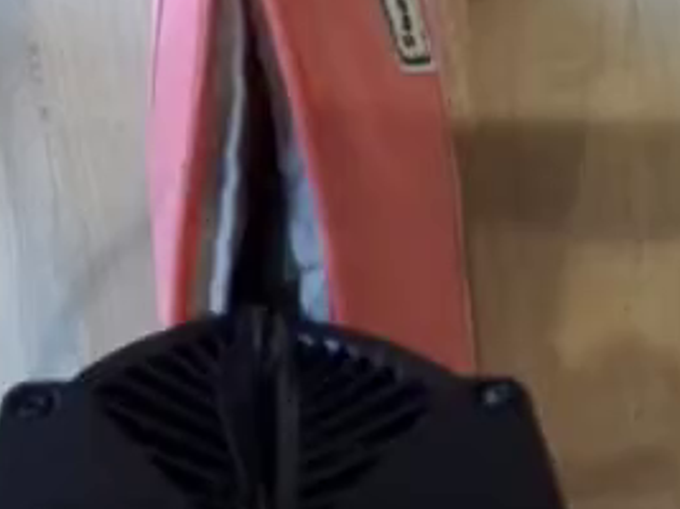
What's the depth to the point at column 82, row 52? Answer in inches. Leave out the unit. 11.8
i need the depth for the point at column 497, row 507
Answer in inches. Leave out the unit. 5.0
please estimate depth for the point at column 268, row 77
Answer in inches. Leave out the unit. 8.4
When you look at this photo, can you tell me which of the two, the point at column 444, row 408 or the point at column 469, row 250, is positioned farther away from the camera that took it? point at column 469, row 250
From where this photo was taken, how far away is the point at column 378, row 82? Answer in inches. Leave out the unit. 8.9
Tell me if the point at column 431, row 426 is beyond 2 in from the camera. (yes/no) Yes
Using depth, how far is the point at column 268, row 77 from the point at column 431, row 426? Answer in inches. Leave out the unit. 4.0
